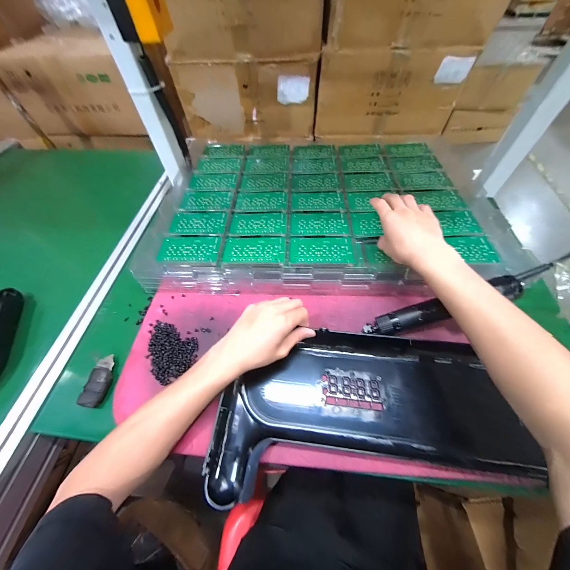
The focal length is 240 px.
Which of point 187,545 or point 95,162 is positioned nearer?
point 187,545

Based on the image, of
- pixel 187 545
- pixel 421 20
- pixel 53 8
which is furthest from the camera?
pixel 53 8

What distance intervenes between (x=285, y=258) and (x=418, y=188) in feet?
1.117

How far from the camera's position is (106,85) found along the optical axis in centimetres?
90.6

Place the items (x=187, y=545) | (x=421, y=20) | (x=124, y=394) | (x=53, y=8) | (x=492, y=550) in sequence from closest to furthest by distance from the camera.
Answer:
1. (x=124, y=394)
2. (x=492, y=550)
3. (x=187, y=545)
4. (x=421, y=20)
5. (x=53, y=8)

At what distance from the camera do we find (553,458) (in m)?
0.201

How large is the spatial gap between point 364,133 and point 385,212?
828 millimetres

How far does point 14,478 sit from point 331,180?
0.721 meters

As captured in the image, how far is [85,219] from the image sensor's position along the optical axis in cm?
106.6

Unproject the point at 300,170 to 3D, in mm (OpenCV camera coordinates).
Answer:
(38, -271, 573)

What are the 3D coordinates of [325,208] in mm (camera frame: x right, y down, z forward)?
(81, -154, 491)

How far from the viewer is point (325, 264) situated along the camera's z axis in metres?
0.411

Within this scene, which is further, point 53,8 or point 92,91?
point 53,8

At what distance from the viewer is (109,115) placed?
994 millimetres

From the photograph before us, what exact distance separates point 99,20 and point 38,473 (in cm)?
70.4

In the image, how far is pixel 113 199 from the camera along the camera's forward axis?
3.690 ft

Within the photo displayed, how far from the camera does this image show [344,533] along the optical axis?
0.387 metres

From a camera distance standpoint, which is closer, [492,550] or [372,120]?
[492,550]

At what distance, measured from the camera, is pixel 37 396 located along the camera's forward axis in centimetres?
36.9

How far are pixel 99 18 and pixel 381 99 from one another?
0.880m

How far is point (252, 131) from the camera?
40.00 inches

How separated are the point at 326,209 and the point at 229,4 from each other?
2.450ft

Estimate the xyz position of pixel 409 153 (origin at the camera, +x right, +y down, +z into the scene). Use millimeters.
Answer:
(307, -324, 600)
